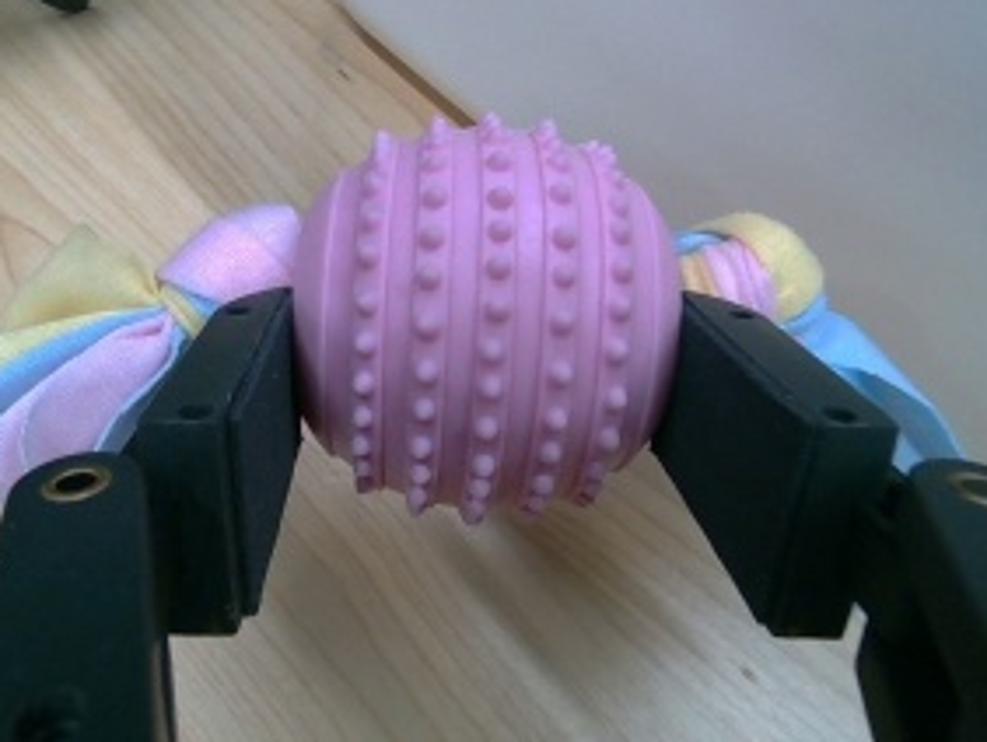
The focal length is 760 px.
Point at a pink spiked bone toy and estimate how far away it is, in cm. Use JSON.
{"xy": [484, 257], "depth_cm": 8.8}
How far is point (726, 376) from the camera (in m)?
0.085
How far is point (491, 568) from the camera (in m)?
0.166
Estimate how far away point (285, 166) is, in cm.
22.0
